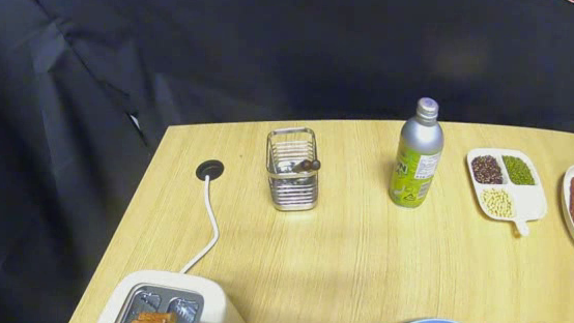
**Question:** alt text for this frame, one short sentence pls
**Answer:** A light wood table with kitchen items on it stands in front of dark fabric.

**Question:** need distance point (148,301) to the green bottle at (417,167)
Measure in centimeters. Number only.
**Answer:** 39.2

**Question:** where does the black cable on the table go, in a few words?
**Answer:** The cable's white; it runs to a round black fitting.

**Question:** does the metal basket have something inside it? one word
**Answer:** Yes

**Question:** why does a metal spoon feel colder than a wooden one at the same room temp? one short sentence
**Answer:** Metal conducts heat away from your hand faster than wood does.

